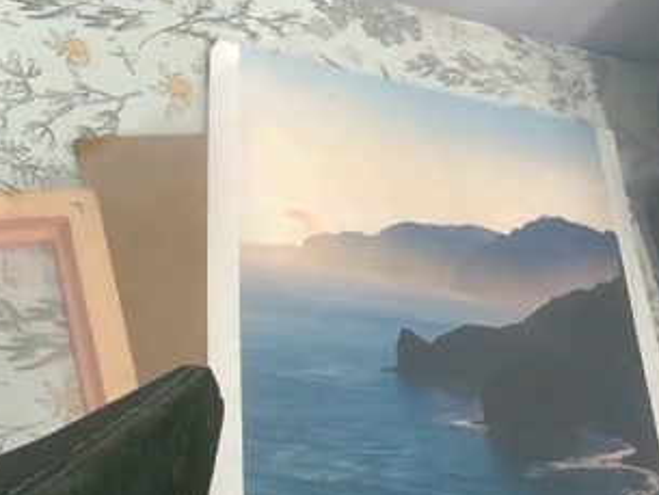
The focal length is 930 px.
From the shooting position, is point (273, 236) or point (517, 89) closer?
point (273, 236)

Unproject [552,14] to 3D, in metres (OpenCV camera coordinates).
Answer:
(0.167, -0.176, 0.684)

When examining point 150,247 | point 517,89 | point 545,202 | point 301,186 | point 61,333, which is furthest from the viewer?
point 517,89

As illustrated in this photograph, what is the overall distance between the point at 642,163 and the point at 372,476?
339 millimetres

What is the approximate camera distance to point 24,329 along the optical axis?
18.26 inches

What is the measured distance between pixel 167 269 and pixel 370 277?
11.3 cm

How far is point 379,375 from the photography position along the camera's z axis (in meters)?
0.51

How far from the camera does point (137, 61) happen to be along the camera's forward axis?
55.5 cm

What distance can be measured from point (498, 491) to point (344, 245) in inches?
6.46

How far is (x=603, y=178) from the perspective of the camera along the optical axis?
65.0cm

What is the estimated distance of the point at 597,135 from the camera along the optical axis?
0.67 m

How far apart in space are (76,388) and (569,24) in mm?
448

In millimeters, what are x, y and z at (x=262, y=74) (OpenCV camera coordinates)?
(-38, -104, 579)

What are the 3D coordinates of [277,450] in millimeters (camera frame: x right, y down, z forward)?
(-24, 101, 473)

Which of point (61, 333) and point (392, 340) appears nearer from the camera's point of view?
point (61, 333)

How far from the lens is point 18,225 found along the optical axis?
477mm

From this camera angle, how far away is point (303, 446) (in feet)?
1.57

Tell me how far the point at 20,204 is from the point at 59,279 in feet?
0.13

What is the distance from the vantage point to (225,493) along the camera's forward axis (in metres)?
0.45

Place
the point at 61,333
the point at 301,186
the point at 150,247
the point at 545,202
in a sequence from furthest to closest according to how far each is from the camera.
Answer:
the point at 545,202, the point at 301,186, the point at 150,247, the point at 61,333

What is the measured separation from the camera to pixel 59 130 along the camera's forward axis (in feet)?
1.70

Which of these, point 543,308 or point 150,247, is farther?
point 543,308

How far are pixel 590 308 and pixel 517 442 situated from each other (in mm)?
117
